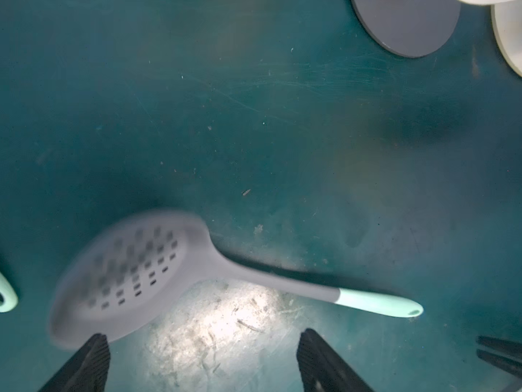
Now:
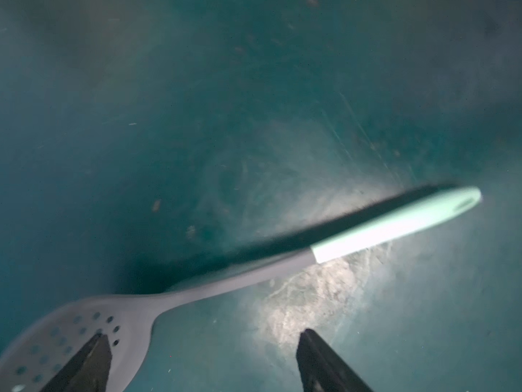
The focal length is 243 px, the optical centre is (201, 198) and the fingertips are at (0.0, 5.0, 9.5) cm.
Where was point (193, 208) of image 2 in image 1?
[270, 213]
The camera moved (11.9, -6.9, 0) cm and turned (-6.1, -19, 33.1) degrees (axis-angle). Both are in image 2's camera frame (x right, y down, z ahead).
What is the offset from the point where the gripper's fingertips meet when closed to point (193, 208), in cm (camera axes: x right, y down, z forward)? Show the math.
In image 1: (270, 213)
Lens distortion: small
With the camera's turn undone = (270, 213) rotated by (6.1, 19, -33.1) degrees = (355, 116)
Disparity in x = 355 − 193 = 162 px
Pixels from centre = 355 − 201 = 154 px
Depth = (focal length × move right − pixels from centre × move ahead) / disparity = (243 × 11.9 − 154 × 0) / 162 = (2891.7 − 0) / 162 = 2891.7 / 162 = 17.8 cm
Right of the camera = (x − centre x) × depth / focal length = (193 − 201) × 17.8 / 243 = -0.6 cm
Down from the camera = (y − centre y) × depth / focal length = (208 − 198) × 17.8 / 243 = 0.7 cm
Offset = (right, down, depth) − fingertips = (-0.6, 0.7, 17.8) − (0.0, 5.0, 9.5) = (-0.6, -4.3, 8.3) cm
Is that point where the fingertips would close? no
